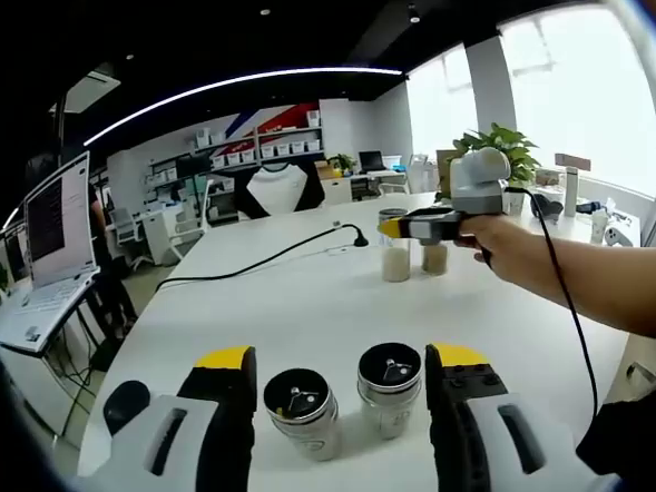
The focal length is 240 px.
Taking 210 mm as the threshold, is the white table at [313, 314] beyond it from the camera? Yep.
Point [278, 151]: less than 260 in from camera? Yep.
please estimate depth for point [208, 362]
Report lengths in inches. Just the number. 3.2
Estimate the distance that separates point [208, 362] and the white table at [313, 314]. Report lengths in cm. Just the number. 27.4
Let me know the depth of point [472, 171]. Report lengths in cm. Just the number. 20.5
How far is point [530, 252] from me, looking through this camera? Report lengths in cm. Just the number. 16.6
